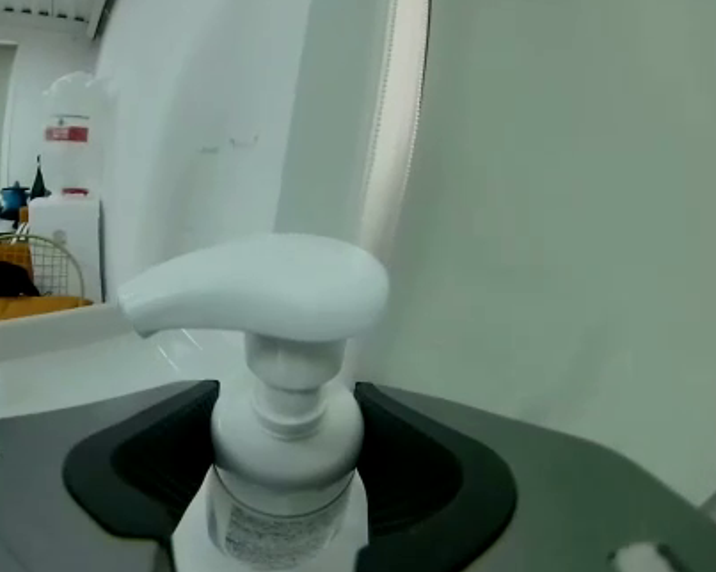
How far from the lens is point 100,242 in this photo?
70.1 centimetres

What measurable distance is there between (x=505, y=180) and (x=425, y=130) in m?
0.078

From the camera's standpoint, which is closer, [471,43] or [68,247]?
[471,43]

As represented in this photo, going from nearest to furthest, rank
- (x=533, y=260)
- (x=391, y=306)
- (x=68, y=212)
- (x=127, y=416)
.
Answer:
(x=127, y=416), (x=533, y=260), (x=391, y=306), (x=68, y=212)

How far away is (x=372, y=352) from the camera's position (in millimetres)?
281

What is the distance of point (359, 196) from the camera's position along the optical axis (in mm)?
198

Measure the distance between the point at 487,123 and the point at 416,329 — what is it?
0.602 ft

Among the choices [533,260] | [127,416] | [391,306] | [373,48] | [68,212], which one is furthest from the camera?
[68,212]

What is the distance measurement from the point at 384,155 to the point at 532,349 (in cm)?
19.2

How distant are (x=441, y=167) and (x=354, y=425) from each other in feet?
0.682

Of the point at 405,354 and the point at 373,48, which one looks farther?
the point at 405,354

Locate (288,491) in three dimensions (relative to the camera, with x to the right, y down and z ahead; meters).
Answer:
(-0.018, 0.064, 0.072)

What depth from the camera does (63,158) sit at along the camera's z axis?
557mm

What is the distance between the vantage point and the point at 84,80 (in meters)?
0.496

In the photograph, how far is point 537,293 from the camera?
19.9cm

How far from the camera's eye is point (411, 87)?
20.1 centimetres

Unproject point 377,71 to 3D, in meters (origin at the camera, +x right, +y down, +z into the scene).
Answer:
(0.022, -0.155, 0.167)

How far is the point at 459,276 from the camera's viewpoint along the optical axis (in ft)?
0.744

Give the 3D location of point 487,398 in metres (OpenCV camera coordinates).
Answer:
(0.115, 0.098, 0.229)

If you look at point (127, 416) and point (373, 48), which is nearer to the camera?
point (127, 416)

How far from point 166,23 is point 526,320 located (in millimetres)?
562

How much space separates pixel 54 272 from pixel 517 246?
4.040 ft

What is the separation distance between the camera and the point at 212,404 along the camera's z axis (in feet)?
0.247
